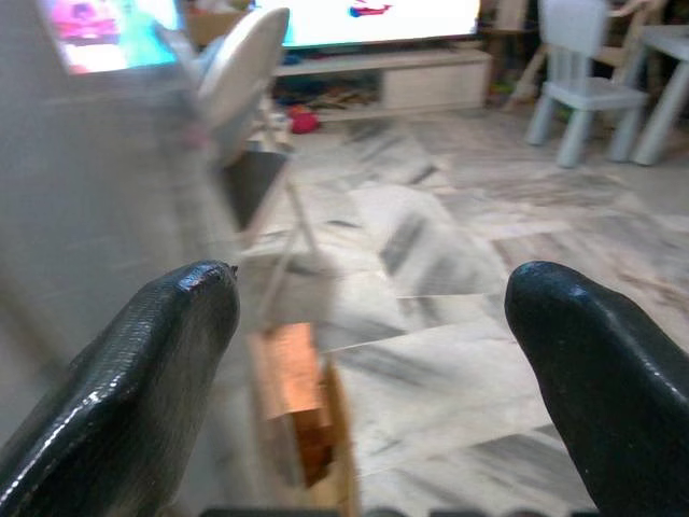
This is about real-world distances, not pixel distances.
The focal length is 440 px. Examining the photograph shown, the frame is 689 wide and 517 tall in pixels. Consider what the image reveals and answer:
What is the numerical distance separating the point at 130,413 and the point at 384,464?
2.984ft

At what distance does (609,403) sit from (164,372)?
7.0 cm

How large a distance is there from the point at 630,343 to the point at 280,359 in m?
0.82

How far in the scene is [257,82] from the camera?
0.89m

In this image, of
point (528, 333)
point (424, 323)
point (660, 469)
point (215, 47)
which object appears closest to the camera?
point (660, 469)

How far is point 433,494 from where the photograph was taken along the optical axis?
826mm

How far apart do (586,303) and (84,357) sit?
0.08m

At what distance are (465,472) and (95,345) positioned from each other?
36.63 inches

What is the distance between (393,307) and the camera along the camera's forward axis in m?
1.21

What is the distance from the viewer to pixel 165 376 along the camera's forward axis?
0.07 meters

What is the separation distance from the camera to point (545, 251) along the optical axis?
4.571 feet

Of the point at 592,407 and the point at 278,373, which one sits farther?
the point at 278,373

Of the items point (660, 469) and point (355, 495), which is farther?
point (355, 495)

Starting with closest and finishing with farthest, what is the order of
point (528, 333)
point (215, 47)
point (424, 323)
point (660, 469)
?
point (660, 469) < point (528, 333) < point (215, 47) < point (424, 323)

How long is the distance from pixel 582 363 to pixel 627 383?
1.1cm

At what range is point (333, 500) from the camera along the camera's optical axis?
31.68 inches

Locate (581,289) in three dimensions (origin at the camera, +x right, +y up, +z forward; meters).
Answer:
(0.042, -0.006, 0.077)

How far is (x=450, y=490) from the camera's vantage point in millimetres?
830

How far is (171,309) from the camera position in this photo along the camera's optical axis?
0.230 feet

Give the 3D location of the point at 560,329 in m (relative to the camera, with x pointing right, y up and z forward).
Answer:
(0.041, -0.014, 0.083)

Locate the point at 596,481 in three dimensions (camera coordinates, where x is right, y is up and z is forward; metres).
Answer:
(0.042, -0.038, 0.073)

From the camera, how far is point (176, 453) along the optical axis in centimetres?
7.0

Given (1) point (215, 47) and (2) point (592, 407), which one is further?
(1) point (215, 47)
